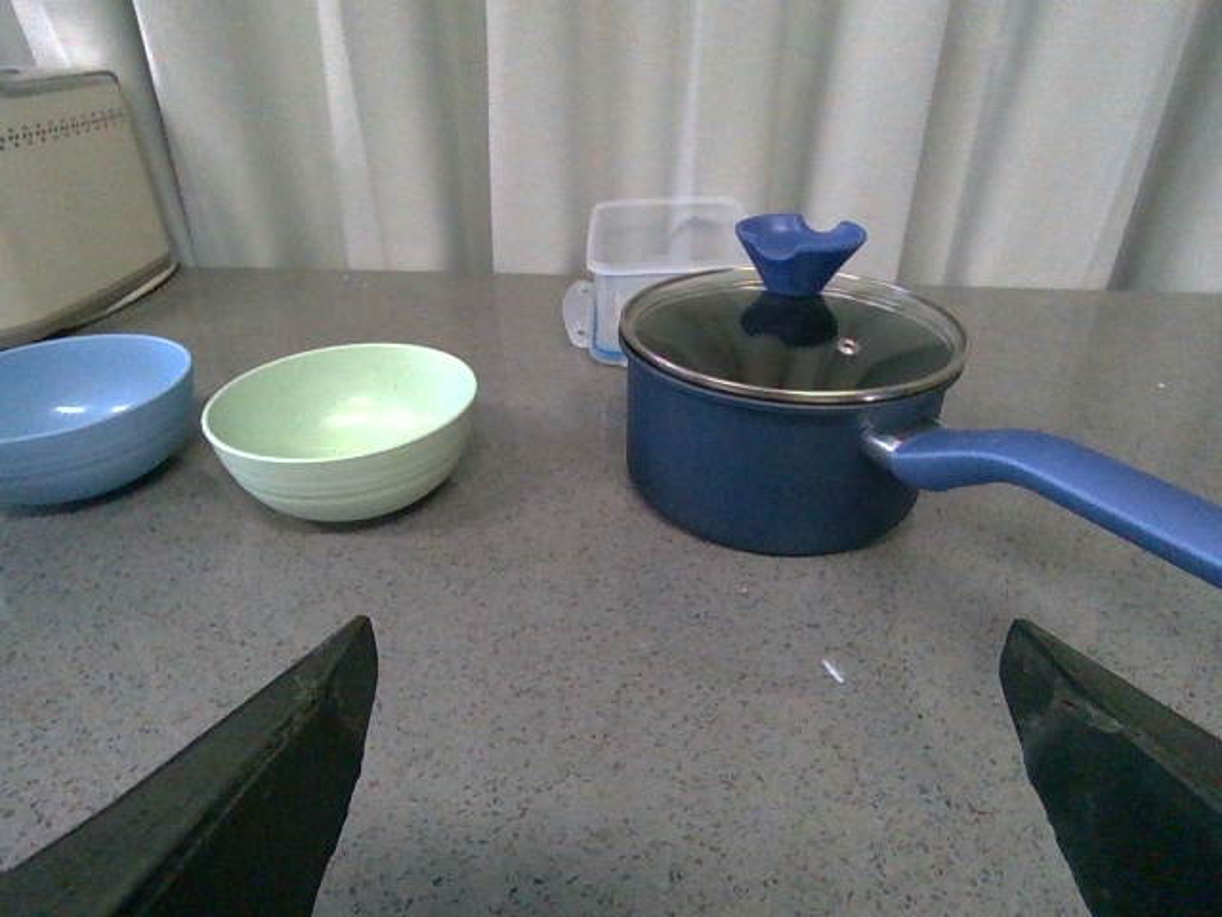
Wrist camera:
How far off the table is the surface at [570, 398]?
approx. 0.0 in
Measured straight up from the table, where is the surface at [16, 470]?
approx. 1.5 in
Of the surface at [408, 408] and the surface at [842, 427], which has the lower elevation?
the surface at [408, 408]
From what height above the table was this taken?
approx. 8.9 in
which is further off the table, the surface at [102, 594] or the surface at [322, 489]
the surface at [322, 489]
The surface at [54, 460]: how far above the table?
approx. 1.6 in
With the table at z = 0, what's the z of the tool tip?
approx. 6.1 in
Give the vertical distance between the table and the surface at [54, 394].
approx. 1.2 in
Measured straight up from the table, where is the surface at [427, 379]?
approx. 1.7 in
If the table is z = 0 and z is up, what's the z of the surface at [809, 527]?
approx. 0.8 in
